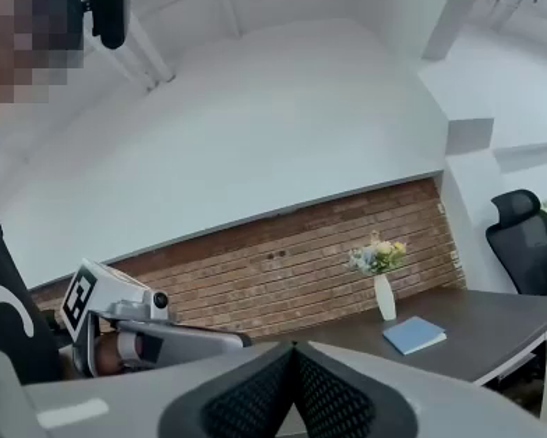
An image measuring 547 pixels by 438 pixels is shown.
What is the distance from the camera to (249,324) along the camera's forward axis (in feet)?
3.708

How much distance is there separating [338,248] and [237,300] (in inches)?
25.92

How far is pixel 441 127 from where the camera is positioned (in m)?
0.954

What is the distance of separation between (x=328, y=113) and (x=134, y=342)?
4.602 ft

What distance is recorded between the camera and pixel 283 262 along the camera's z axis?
1.188 meters

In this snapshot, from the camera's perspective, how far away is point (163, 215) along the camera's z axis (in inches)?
49.15

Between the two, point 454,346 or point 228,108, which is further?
point 228,108

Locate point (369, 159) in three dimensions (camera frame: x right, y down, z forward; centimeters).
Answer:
(53.4, -34.6, 111.7)

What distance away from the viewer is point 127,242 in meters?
1.255

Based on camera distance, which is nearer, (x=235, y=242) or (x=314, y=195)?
(x=314, y=195)

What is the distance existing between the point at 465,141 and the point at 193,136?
1709 mm

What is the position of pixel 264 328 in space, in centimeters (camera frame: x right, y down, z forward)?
(-6.0, 62.1, 110.9)

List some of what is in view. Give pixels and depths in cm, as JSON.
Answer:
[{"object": "notebook", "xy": [415, 336], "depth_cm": 51.9}]

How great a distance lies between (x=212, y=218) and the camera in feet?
3.888

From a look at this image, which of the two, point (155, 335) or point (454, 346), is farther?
point (454, 346)

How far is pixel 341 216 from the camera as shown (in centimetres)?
120.0

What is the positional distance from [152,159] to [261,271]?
1067 mm

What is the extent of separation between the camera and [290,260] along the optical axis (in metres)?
1.185
